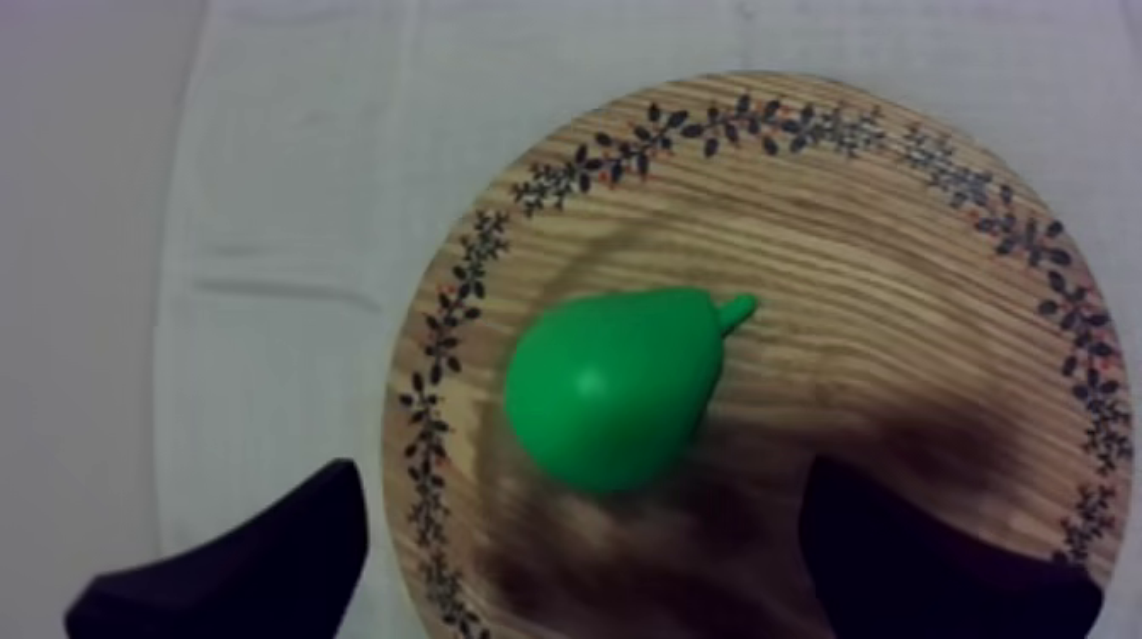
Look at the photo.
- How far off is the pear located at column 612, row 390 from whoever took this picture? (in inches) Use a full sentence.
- The camera sees the pear located at column 612, row 390 at a depth of 8.7 in.
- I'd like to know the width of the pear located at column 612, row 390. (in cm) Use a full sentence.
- To fit around the pear located at column 612, row 390, the fingers should spread 7.2 cm.
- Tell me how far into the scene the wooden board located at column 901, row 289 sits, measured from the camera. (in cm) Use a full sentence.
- The range from the camera to the wooden board located at column 901, row 289 is 23.1 cm.
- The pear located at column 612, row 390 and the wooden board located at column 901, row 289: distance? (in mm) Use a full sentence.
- Between the pear located at column 612, row 390 and the wooden board located at column 901, row 289, the distance is 119 mm.
